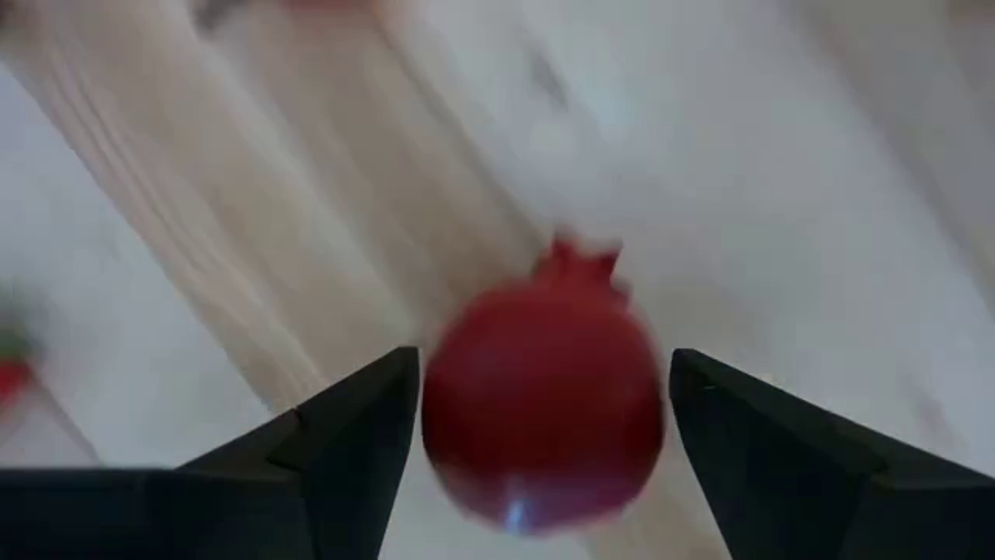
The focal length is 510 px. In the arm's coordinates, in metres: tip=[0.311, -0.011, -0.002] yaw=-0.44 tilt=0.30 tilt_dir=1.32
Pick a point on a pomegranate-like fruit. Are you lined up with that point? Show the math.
Pomegranate-like fruit: at (541, 402)
Going straight down, the gripper lands at: (548, 369)
Error right in the image ≈ -0.002 m
Error up in the image ≈ 0.000 m
Image right, in the arm's axes = (cos(yaw), sin(yaw)) = (cos(-0.44), sin(-0.44)) = (0.905, -0.426)
Image up, in the arm's axes = (-sin(yaw), cos(yaw)) = (0.426, 0.905)
Move = error right * image right + error up * image up = -0.002 * (0.905, -0.426) + 0.000 * (0.426, 0.905) = (-0.002, 0.001) m
Target = tip + move = (0.311, -0.011) + (-0.002, 0.001) = (0.309, -0.010) m
Length of the move = sqrt((-0.002)^2 + 0.001^2) = 0.002 m
Lined up (within 0.02 m)? 0.002 < 0.02, so yes
